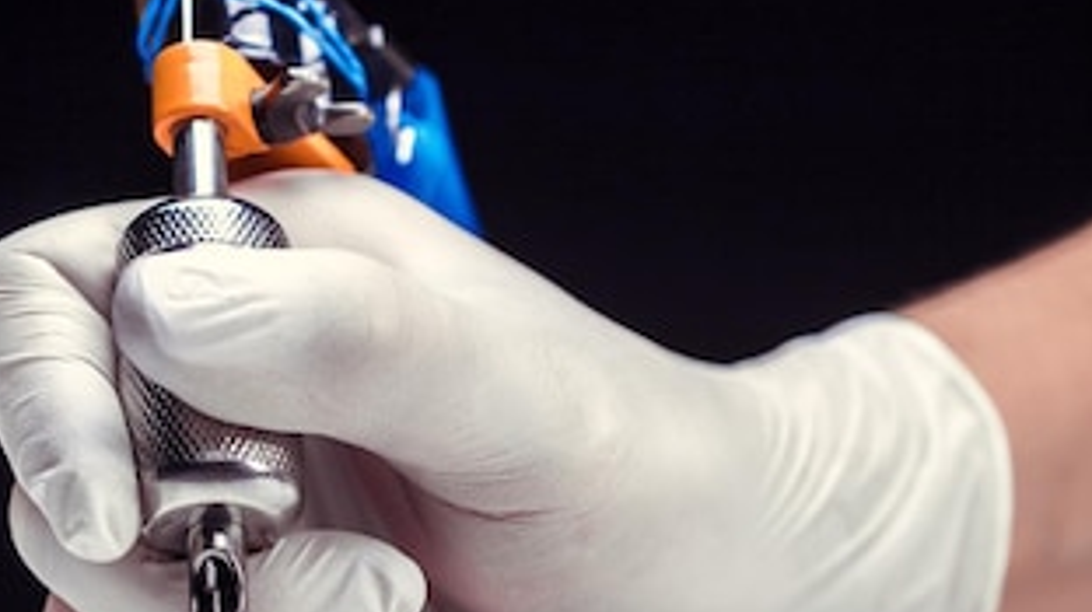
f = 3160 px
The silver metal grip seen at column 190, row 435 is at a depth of 461 mm.
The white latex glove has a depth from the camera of 513 mm.
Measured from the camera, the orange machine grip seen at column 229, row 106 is 488 mm away.
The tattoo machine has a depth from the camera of 485 mm.
